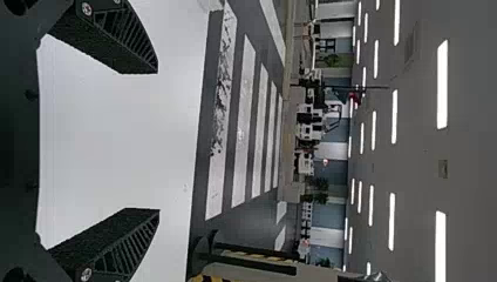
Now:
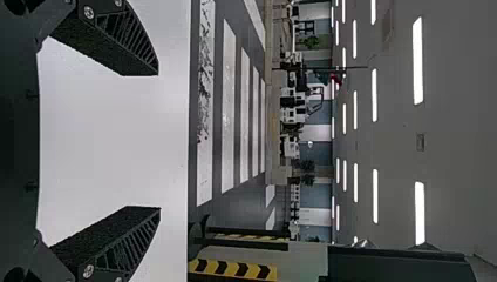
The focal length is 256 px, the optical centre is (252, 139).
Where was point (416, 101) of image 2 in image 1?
[440, 126]
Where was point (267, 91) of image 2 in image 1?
[284, 106]
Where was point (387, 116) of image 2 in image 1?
[407, 139]
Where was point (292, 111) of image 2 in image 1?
[308, 127]
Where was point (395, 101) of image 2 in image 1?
[416, 124]
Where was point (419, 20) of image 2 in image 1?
[444, 44]
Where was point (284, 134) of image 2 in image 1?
[299, 150]
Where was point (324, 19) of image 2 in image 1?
[345, 38]
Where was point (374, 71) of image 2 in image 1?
[395, 92]
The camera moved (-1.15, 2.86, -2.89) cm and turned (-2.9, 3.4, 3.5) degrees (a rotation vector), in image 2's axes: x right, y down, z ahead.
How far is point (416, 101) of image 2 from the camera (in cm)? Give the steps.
In image 1: (440, 126)
Lens distortion: small
Corrected for the turn = (440, 126) rotated by (2.9, -3.4, -3.5) degrees = (417, 103)
Parallax in y = 103 - 101 = 2 px, too small to triangulate
Depth by eye ≈ 375.7 cm
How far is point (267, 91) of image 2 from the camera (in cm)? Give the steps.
In image 1: (284, 106)
Lens distortion: small
Corrected for the turn = (284, 106) rotated by (2.9, -3.4, -3.5) degrees = (266, 92)
Parallax in x = 266 - 267 = -1 px, too small to triangulate
Depth by eye ≈ 676.9 cm
